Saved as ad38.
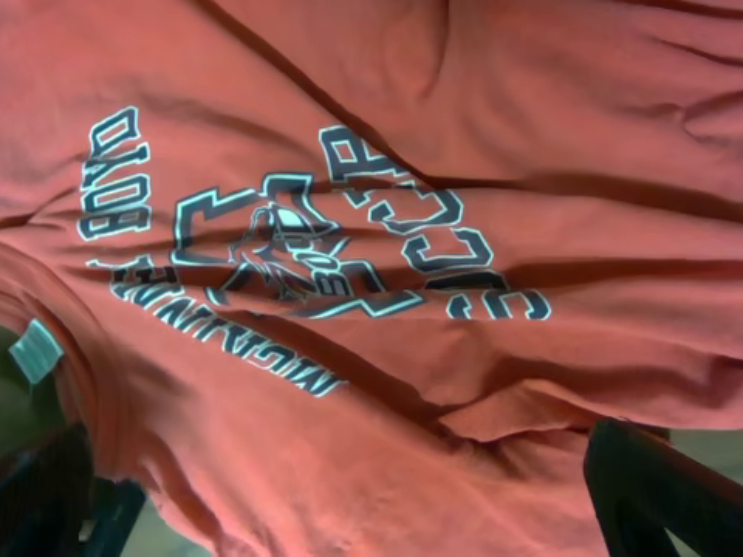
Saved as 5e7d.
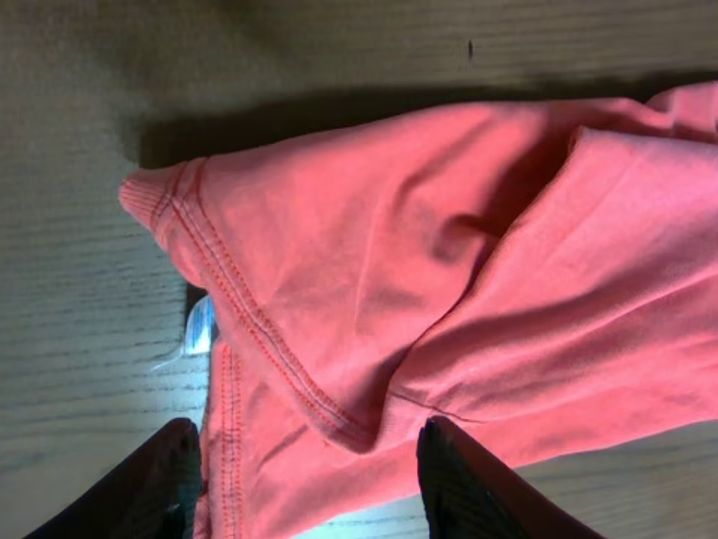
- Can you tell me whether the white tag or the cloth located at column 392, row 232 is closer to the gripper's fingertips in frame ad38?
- the cloth
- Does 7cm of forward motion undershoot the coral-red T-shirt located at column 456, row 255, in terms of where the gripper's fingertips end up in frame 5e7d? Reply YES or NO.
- YES
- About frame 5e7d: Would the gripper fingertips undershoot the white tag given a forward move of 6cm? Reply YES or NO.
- YES
